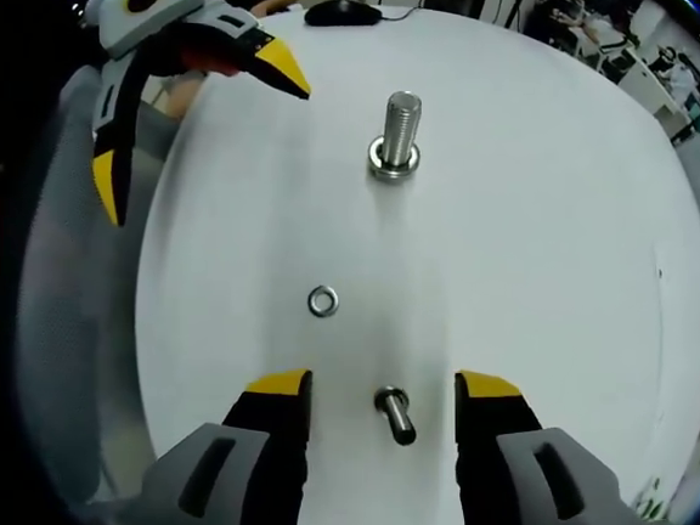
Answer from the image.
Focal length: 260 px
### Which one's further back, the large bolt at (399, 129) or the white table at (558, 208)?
The white table

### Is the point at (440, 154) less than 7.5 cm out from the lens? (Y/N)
N

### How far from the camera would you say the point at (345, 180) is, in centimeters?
~17.9 cm

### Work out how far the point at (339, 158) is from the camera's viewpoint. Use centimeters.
~18.4 cm

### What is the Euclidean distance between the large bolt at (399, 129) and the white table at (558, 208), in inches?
~6.3 in

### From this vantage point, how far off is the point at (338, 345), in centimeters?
~15.1 cm

